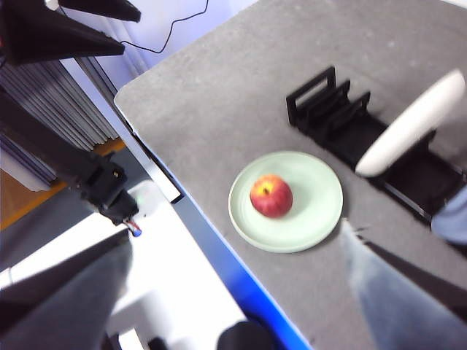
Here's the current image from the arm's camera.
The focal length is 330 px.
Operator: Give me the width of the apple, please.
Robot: 7.4 centimeters
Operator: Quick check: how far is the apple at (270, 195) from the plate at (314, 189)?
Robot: 10.2 centimeters
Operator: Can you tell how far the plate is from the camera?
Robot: 59.7 centimeters
